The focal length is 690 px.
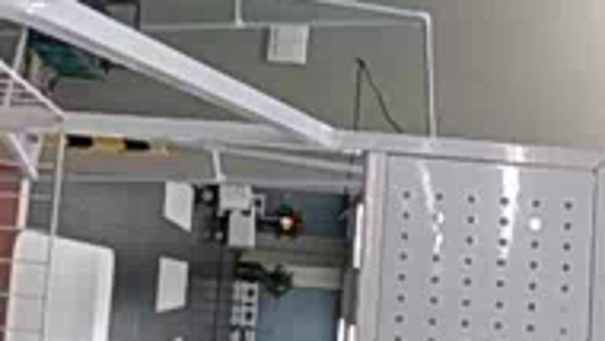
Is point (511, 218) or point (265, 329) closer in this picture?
point (511, 218)

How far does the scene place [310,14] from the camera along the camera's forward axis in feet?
7.429

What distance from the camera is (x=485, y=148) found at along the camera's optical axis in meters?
0.559

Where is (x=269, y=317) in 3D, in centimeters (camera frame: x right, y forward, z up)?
(-44.3, 877.3, -189.4)

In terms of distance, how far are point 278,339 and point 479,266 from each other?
8453 millimetres

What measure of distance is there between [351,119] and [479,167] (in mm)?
1677

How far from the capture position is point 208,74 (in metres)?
0.422

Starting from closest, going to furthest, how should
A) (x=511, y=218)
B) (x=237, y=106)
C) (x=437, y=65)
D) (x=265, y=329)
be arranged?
(x=237, y=106) → (x=511, y=218) → (x=437, y=65) → (x=265, y=329)

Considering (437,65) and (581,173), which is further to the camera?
(437,65)

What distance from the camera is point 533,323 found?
0.538 m

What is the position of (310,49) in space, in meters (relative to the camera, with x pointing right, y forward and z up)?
(0.018, 2.253, 0.379)

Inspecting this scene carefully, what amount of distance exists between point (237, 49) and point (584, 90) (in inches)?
42.87

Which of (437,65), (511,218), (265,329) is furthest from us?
(265,329)

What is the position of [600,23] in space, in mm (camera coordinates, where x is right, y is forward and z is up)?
(920, 2291, 449)

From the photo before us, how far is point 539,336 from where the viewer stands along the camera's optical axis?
1.762ft

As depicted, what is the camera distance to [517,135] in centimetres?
222.3

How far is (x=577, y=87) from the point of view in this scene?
7.395 feet

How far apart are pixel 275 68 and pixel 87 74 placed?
0.585 m

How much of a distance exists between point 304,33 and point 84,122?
1.758m

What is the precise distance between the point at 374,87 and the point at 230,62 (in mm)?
460

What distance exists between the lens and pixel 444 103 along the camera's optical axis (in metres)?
2.234

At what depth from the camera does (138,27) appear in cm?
222.0
